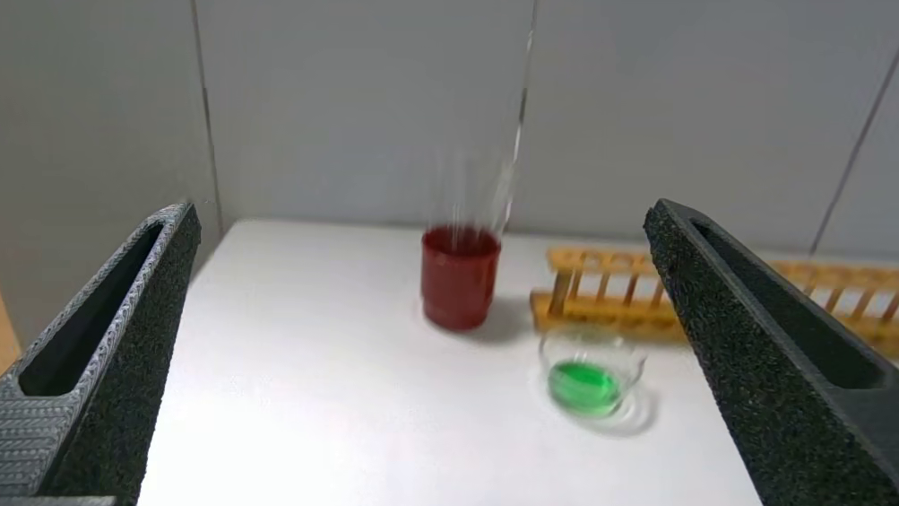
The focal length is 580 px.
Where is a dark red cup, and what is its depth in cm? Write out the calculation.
Pixel: (447, 246)
Edges: (459, 330), (462, 226)
Size in pixels = √((462 − 459)² + (330 − 226)²) = 104 px
True size ≈ 10.8 cm
Depth = focal length × true size / size in pixels = 580 × 10.8 / 104 = 60.2 cm
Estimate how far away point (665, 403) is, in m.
0.506
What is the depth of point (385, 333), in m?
0.590
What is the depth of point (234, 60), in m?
0.728
